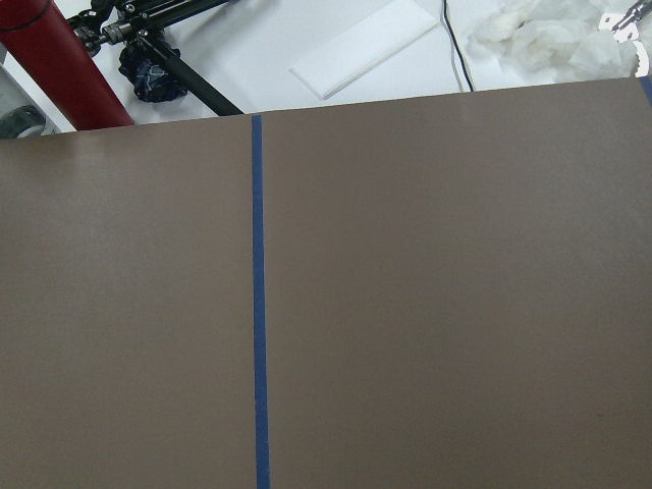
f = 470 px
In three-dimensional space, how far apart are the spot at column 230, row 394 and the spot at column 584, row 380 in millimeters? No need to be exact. 280 mm.
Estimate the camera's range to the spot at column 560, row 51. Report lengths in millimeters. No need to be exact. 596 mm.
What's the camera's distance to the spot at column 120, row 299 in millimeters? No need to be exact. 423 mm.
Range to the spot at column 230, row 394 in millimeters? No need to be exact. 383 mm.
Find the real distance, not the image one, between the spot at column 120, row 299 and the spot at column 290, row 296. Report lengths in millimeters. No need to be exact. 153 mm.
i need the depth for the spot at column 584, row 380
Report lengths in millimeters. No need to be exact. 370 mm.
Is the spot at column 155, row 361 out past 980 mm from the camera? No.
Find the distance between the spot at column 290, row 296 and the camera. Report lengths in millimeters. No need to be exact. 413 mm.
